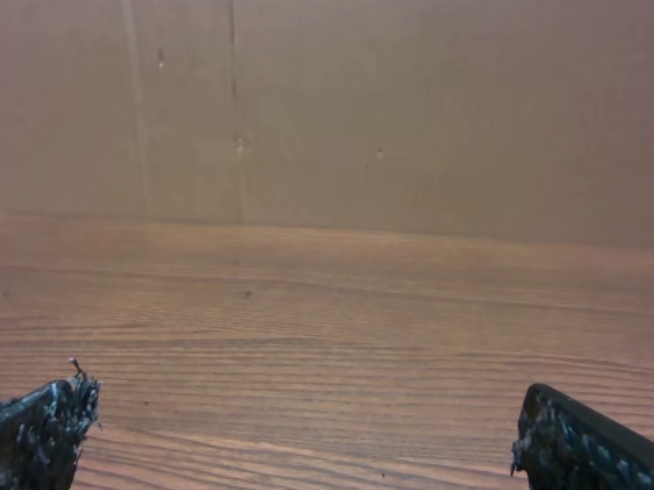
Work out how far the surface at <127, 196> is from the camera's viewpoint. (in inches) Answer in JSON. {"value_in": 25.6}
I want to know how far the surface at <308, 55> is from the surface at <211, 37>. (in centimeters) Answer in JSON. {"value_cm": 12.6}
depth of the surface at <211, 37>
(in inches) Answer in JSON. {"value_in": 21.7}
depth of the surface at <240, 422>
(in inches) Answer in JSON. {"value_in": 12.6}
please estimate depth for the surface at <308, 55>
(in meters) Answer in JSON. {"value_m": 0.551}
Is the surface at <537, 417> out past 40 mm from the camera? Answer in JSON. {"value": true}
